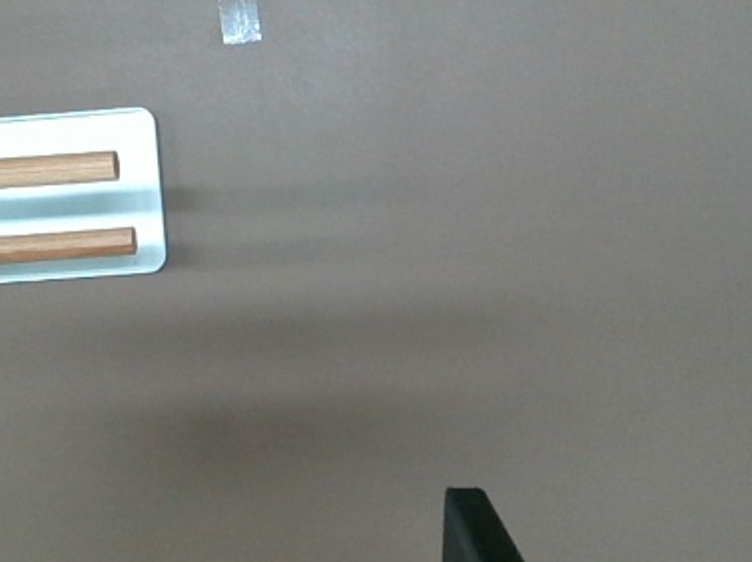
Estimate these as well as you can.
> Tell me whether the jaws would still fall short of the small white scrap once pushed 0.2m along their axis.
Yes
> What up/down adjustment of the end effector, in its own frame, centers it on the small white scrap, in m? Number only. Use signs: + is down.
-0.155
